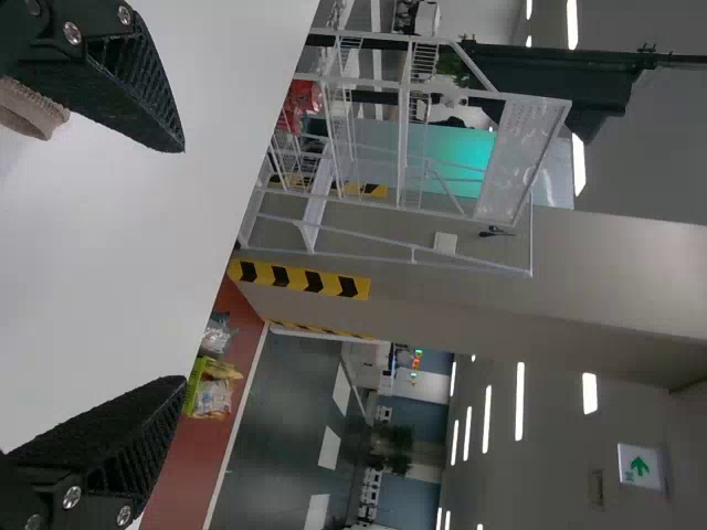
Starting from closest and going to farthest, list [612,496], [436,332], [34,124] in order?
[34,124]
[436,332]
[612,496]

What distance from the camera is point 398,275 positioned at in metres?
2.32

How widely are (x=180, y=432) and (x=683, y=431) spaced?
2857mm

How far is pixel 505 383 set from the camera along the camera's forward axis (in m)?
6.87

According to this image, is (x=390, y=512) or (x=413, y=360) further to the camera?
(x=413, y=360)

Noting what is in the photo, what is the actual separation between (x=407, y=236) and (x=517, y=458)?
183.64 inches

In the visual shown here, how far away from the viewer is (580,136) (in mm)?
2118

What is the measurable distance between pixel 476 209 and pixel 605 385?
2648mm

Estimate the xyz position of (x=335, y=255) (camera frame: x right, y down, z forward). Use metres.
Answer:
(-0.123, -0.036, 2.331)

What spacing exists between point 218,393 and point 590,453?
3.36 meters

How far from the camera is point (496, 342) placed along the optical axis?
2591 mm

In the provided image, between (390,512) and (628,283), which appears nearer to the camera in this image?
(628,283)

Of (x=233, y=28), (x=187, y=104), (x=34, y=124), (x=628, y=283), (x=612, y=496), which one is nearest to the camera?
(x=34, y=124)

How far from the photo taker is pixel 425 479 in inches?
404.05

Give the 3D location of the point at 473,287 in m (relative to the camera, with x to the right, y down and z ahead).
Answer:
(0.595, 0.131, 2.256)

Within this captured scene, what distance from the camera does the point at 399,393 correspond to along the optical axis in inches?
450.34

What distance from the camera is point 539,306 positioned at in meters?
2.18

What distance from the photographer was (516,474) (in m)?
5.66

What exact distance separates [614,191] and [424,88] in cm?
321.6

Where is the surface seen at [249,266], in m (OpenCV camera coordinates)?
(-0.609, 0.024, 2.432)

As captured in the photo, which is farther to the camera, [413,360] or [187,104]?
[413,360]

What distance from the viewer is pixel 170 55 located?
416 mm

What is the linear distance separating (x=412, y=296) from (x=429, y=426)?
372.80 inches
